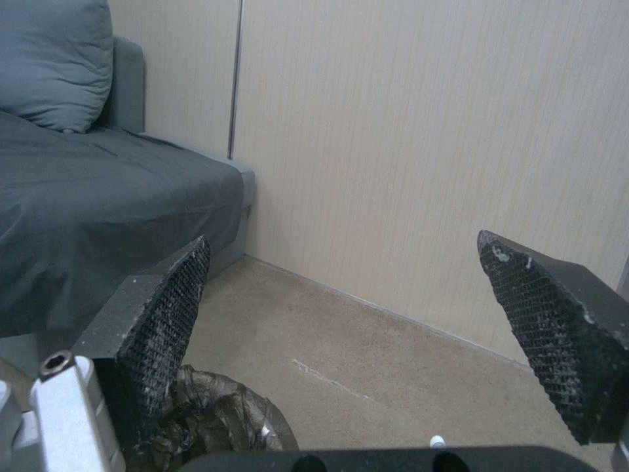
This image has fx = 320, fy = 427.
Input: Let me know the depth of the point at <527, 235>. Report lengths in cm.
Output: 102.5 centimeters
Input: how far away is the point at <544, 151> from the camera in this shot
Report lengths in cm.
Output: 94.5 centimeters
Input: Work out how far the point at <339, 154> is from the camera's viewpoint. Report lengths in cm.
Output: 119.1 centimeters
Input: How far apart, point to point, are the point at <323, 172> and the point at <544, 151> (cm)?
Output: 71.3 centimeters
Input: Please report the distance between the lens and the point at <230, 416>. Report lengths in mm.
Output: 331 millimeters
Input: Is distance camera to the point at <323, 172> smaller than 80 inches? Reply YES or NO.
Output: YES
